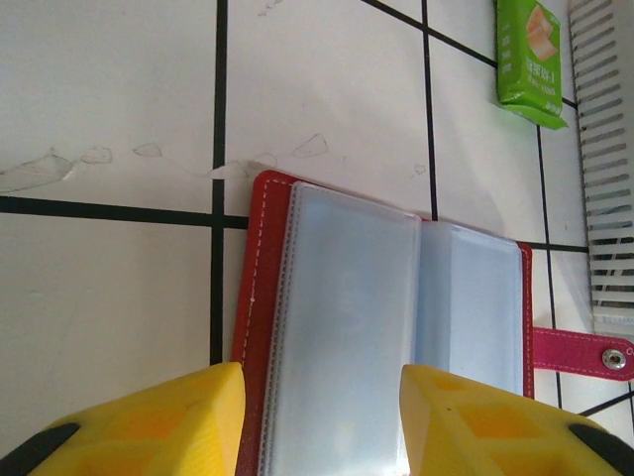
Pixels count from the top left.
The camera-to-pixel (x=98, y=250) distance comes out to 10cm.
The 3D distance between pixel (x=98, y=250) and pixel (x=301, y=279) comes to 6cm.
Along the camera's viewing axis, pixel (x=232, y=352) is 12cm out.
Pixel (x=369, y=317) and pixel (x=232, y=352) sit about 5cm from each other.
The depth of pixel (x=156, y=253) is 11cm.
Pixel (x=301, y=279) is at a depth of 12cm.
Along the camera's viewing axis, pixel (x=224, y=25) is 13cm out.
